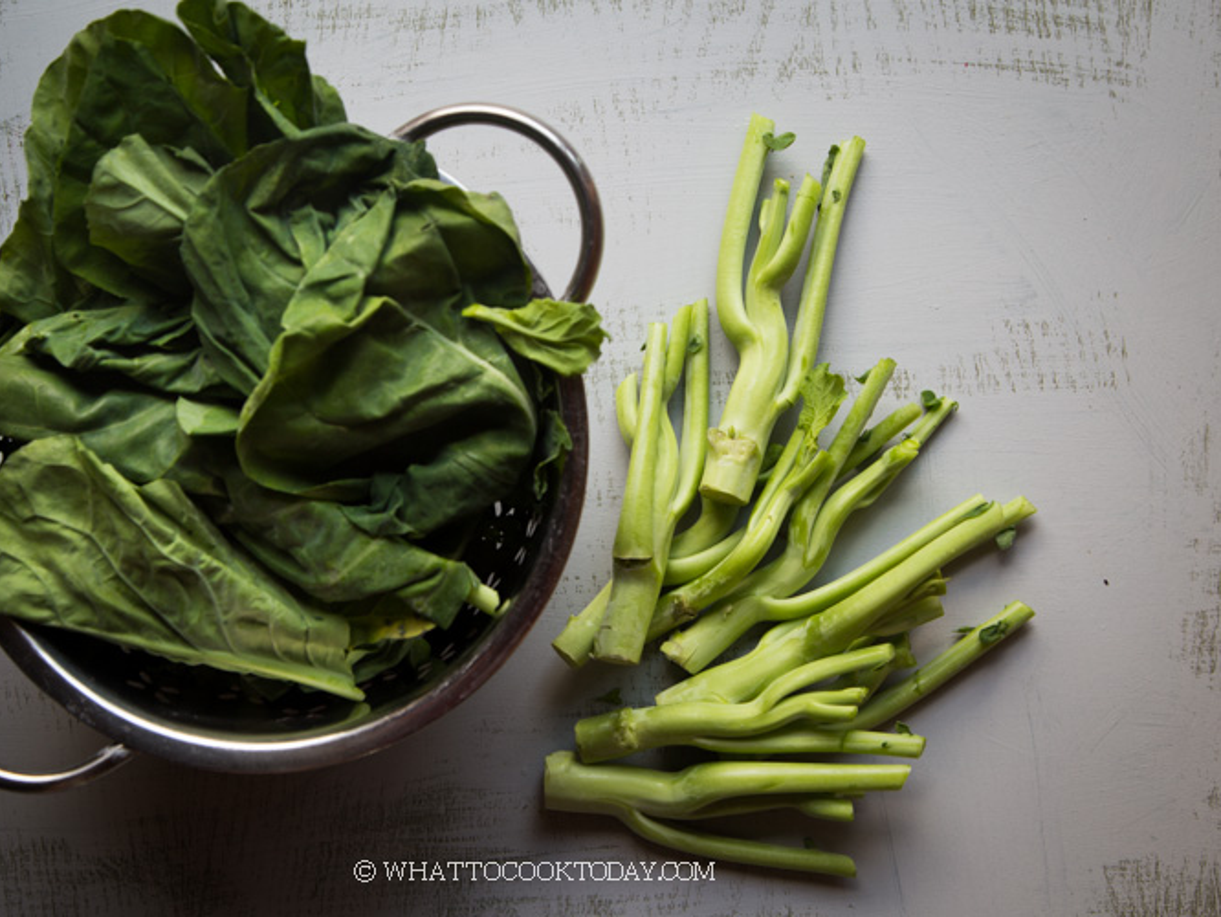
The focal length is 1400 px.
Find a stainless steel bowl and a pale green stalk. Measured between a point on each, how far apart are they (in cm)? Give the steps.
Stainless steel bowl: at (220, 699), depth ≈ 51.5 cm
Pale green stalk: at (844, 611), depth ≈ 56.4 cm
Difference in the image plane ≈ 24.1 cm
Depth difference = 56.4 - 51.5 = 4.9 cm
Total distance = √(difference in the image plane² + depth difference²) = √(24.1² + 4.9²) = 24.6 cm
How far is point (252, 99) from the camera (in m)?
0.484
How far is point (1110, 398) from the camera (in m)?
0.618
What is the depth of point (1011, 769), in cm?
59.1
